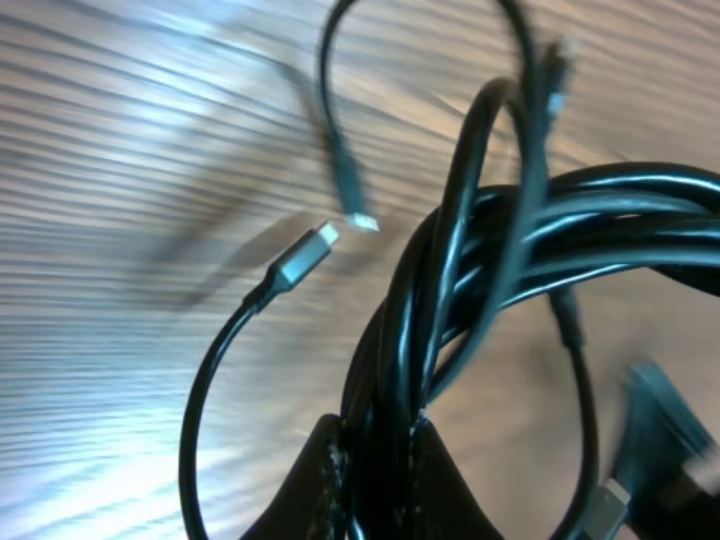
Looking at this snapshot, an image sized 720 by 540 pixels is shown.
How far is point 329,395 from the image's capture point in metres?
0.230

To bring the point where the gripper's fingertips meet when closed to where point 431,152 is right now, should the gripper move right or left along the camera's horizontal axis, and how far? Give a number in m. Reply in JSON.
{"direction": "right", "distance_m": 0.028}

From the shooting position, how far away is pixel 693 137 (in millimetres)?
302

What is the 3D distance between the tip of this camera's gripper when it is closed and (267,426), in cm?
13.7

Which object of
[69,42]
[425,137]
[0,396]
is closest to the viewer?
[69,42]

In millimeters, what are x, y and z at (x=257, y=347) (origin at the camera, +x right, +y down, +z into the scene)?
(-42, 32, 206)

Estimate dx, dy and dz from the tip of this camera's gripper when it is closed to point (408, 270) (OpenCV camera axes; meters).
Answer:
(0.004, -0.034, -0.011)

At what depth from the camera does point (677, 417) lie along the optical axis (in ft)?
0.842

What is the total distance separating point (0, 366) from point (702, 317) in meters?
0.451

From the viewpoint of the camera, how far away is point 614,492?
25.0 cm

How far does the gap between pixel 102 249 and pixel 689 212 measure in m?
0.168

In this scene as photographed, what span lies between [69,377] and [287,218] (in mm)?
96

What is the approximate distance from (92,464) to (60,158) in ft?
0.374

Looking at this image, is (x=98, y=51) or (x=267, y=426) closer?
(x=98, y=51)

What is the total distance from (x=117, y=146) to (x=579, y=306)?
264mm

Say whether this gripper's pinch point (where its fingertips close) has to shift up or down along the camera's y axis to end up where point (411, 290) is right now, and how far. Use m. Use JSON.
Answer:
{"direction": "up", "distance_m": 0.030}

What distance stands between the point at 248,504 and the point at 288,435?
0.038 metres

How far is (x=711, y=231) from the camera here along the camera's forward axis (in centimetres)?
8.0

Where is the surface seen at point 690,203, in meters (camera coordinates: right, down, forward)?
(0.060, -0.012, 0.085)

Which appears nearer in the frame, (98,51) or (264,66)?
(98,51)

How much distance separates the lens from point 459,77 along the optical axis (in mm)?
210

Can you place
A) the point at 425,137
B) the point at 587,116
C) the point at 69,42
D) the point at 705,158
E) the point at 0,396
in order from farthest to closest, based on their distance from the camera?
the point at 705,158
the point at 587,116
the point at 425,137
the point at 0,396
the point at 69,42

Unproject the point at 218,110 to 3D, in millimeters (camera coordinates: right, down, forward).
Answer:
(-49, -55, 171)

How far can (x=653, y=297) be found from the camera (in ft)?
1.102

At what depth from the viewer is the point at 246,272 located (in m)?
0.194

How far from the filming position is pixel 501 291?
84 millimetres

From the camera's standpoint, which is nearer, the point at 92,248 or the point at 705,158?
the point at 92,248
